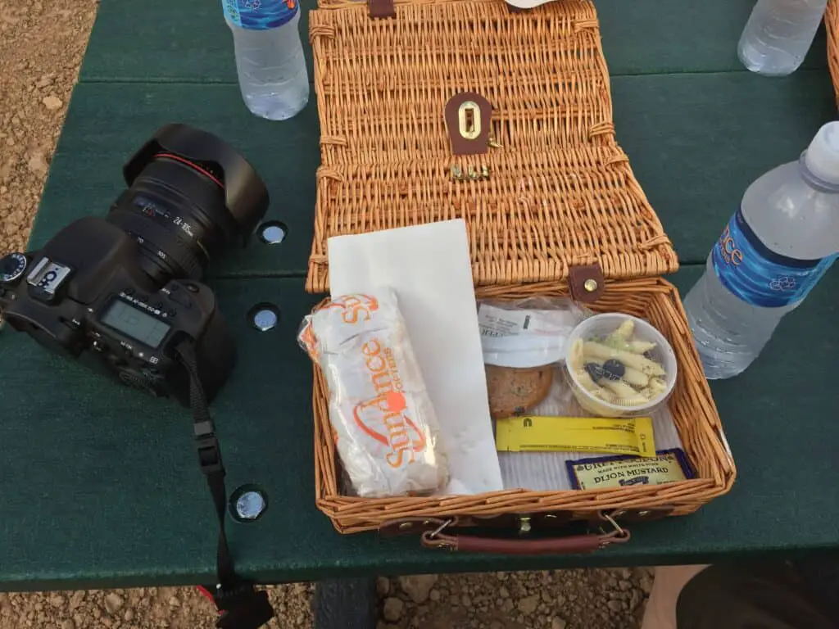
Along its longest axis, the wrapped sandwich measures 13.9 cm.
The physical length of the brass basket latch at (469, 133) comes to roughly 7.2 cm.
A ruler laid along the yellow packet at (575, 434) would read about 11.3 cm.
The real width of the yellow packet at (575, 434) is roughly 2.4 cm.
